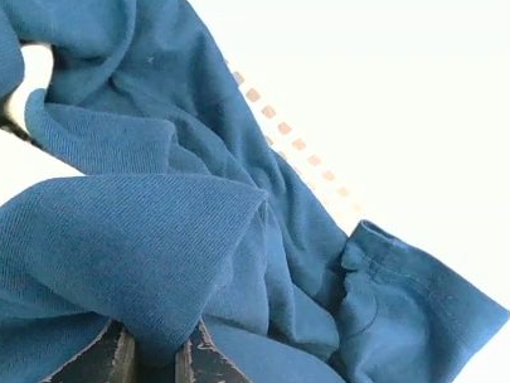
fingertips to the navy cloth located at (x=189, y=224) (centimeters): 4.0
